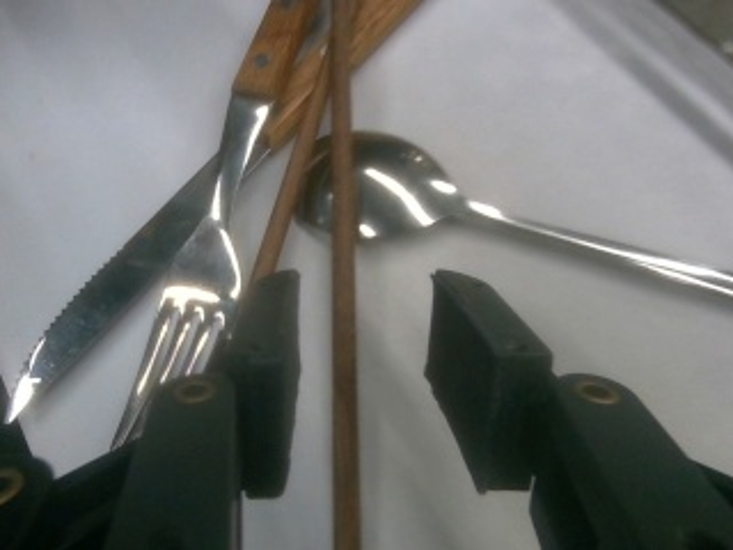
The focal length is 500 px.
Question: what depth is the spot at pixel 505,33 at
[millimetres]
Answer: 175 mm

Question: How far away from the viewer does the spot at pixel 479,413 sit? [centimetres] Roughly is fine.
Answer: 8 cm

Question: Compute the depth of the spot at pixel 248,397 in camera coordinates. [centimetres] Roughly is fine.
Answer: 7 cm

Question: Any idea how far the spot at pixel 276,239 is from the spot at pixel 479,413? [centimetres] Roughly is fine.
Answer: 8 cm

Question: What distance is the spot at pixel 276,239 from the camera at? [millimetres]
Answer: 142 mm

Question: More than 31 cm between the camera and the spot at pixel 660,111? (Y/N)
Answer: N

